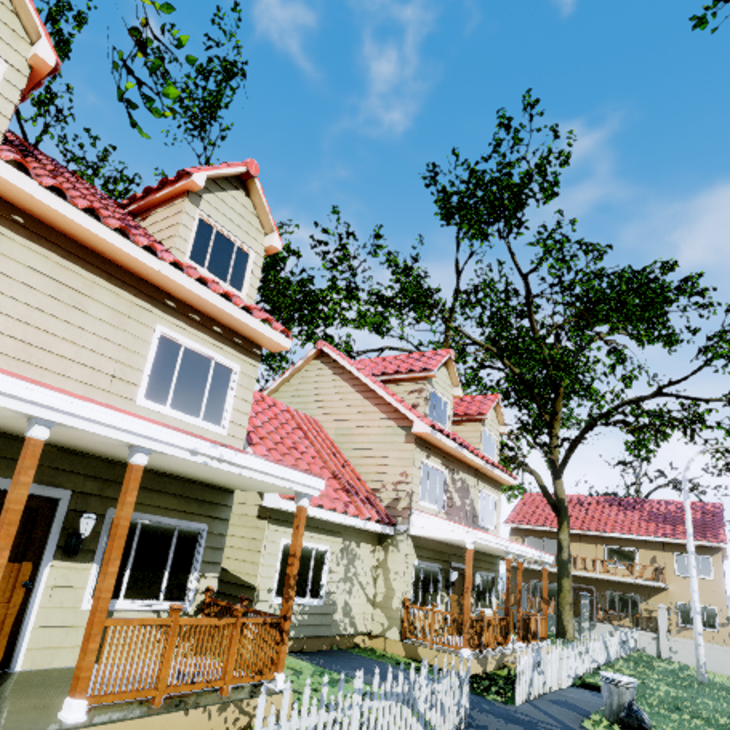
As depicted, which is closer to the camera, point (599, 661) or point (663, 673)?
point (599, 661)

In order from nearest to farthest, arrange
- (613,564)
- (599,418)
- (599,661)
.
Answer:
(599,661) → (599,418) → (613,564)

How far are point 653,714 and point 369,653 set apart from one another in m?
6.59

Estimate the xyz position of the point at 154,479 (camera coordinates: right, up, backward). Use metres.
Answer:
(-3.40, -1.85, -7.86)

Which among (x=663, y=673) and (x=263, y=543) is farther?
(x=663, y=673)

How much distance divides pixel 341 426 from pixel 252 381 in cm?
776

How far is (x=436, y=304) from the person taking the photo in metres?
47.8

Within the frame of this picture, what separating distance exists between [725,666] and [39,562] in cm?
2994

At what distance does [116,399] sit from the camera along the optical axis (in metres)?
7.42

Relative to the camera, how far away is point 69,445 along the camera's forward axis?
6423mm

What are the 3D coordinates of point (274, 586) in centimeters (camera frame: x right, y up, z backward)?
(-207, -499, -1124)

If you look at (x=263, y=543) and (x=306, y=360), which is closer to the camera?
(x=263, y=543)

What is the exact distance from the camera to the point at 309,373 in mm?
19063

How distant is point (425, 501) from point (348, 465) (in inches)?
103

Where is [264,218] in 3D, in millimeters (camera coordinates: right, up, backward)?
(-2131, 3041, -10566)

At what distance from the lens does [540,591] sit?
3907 cm

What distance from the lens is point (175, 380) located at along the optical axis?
8.43m

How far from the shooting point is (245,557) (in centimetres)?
1125

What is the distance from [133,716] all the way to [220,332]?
6.08 meters

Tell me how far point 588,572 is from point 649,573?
12.0 ft

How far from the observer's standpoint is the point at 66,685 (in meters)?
5.68

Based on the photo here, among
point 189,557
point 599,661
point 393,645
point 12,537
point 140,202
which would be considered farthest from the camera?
point 599,661

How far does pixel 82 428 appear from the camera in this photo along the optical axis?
5009 mm
